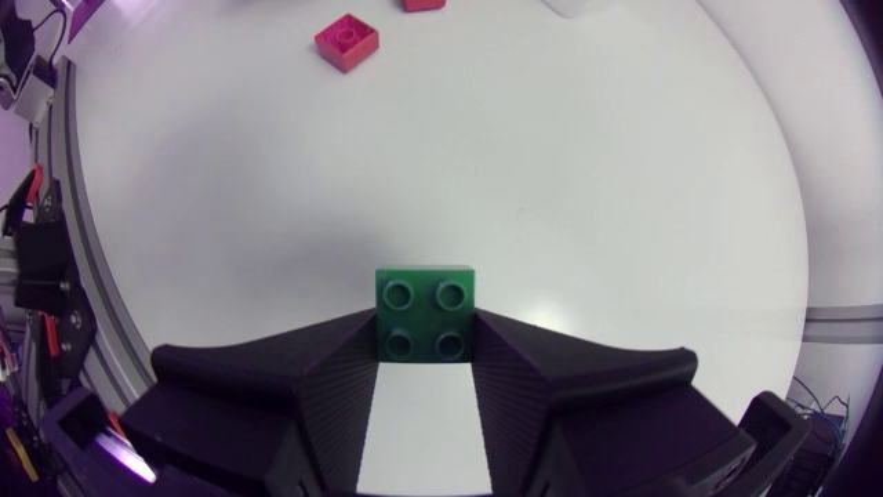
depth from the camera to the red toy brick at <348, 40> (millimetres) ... 174
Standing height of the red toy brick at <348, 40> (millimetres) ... 22
